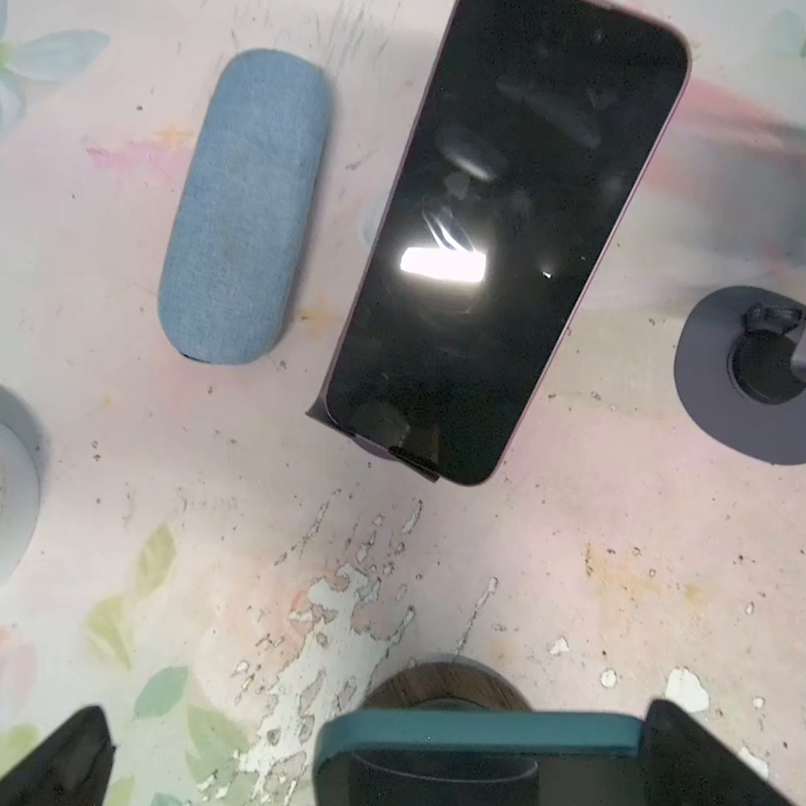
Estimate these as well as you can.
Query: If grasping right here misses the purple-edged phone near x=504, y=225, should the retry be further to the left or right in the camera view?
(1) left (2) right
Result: 2
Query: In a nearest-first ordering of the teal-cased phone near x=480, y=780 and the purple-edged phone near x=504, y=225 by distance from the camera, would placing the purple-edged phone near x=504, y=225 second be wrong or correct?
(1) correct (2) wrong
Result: 1
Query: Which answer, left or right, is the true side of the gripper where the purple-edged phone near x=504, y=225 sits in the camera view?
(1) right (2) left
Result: 1
